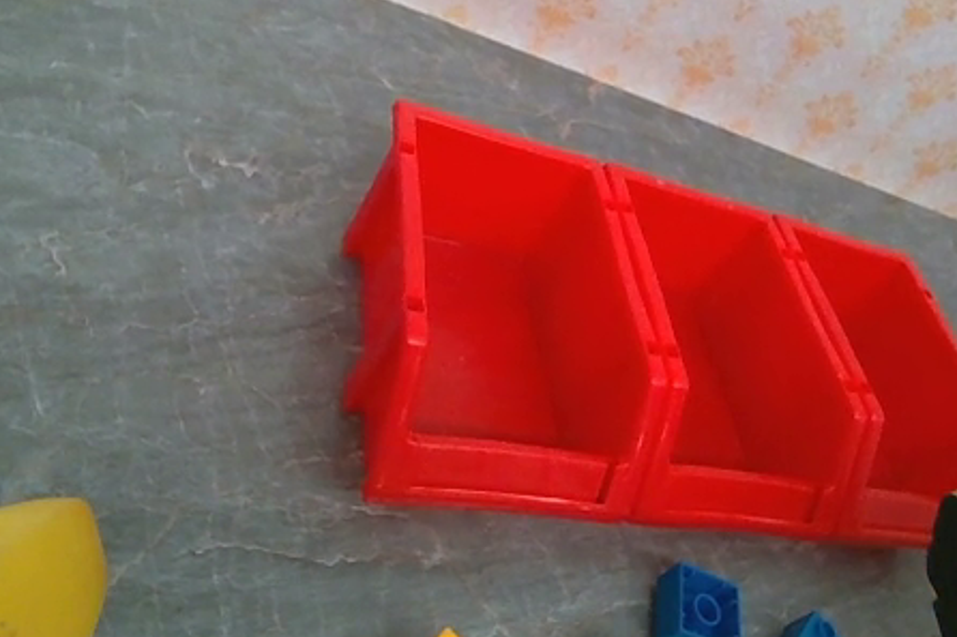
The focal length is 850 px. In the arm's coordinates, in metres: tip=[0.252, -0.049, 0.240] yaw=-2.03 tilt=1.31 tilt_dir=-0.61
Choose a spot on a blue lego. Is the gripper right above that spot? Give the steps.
Blue lego: pixel (694, 599)
Where the gripper would land: below the image
Error right in the image ~ 0.204 m
Error up in the image ~ 0.112 m
Image right, in the arm's axes = (cos(yaw), sin(yaw)) = (cos(-2.03), sin(-2.03)) = (-0.443, -0.896)
Image up, in the arm's axes = (-sin(yaw), cos(yaw)) = (0.896, -0.443)
Move = error right * image right + error up * image up = 0.204 * (-0.443, -0.896) + 0.112 * (0.896, -0.443) = (0.010, -0.232) m
Target = tip + move = (0.252, -0.049) + (0.010, -0.232) = (0.262, -0.281) m
Distance to move = sqrt(0.010**2 + (-0.232)**2) = 0.232 m
Lined up (within 0.02 m)? 0.232 >= 0.02, so no
